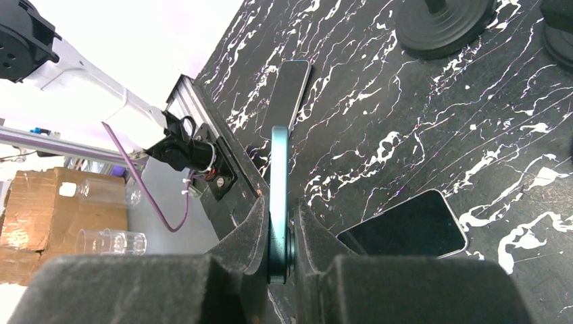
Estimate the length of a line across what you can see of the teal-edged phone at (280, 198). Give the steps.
Physical span ≈ 6.5 cm
Edge pixels: (279, 283), (282, 126)
Span in the image = √((282 − 279)² + (283 − 126)²) = 157 px
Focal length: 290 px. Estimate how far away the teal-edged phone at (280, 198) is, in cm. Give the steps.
Depth = focal length × physical span ÷ span in the image = 290 × 6.5 ÷ 157 = 12.0 cm
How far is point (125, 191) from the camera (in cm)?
89.4
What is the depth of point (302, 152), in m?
0.474
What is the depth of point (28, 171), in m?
0.743
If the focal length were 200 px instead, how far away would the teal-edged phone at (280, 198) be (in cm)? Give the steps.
Depth = focal length × physical span ÷ span in the image = 200 × 6.5 ÷ 157 = 8.3 cm
